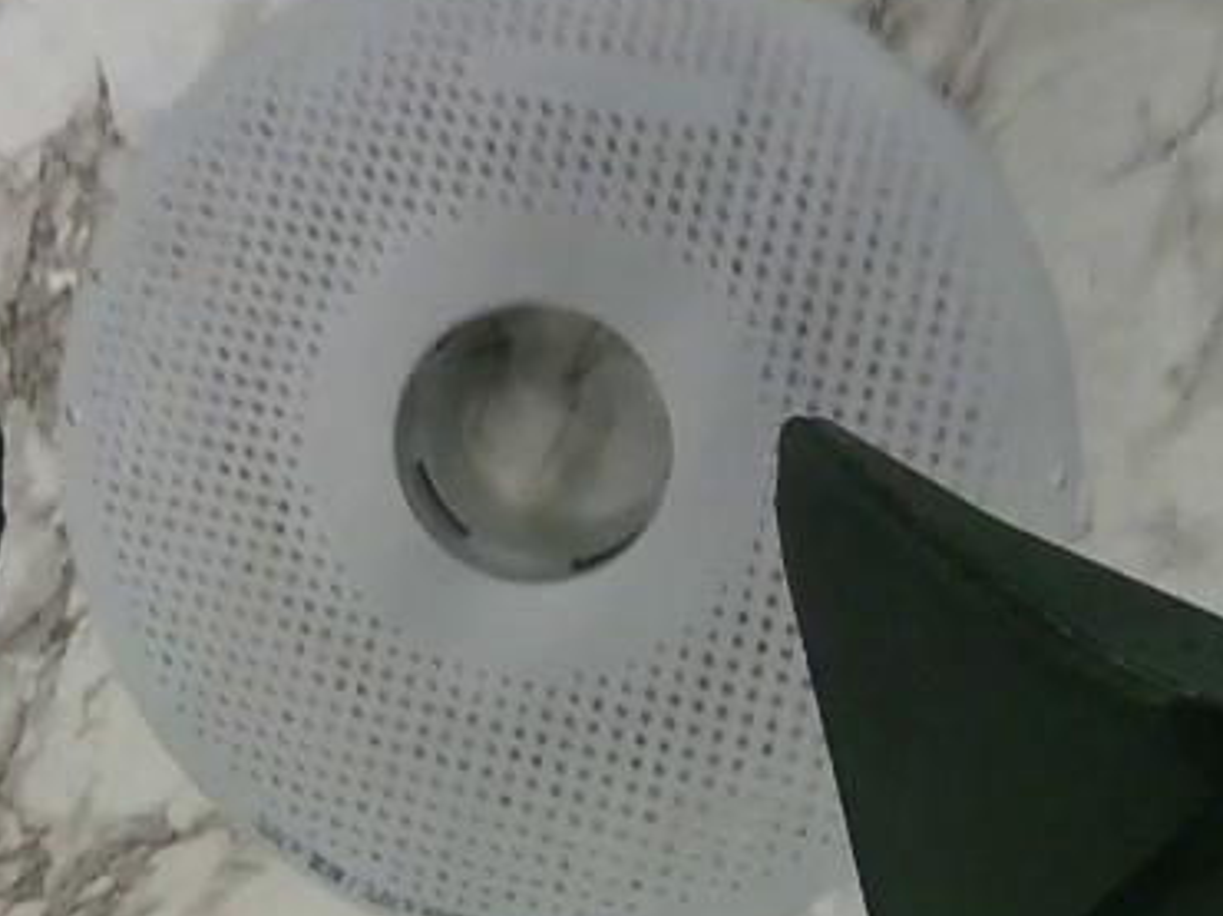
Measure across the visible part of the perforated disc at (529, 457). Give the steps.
True span: about 19.5 cm
Opposite edges: (281, 844), (818, 10)
Span in the image = sqrt((818 - 281)^2 + (844 - 10)^2) = 992 px
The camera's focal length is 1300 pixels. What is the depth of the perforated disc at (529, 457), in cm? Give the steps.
Distance = focal length * true span / span in the image = 1300 * 19.5 / 992 = 25.6 cm
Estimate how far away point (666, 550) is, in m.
0.247
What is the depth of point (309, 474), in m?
0.261
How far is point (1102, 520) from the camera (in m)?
0.292
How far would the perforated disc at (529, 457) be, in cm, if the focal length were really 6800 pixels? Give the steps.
Distance = focal length * true span / span in the image = 6800 * 19.5 / 992 = 133.7 cm
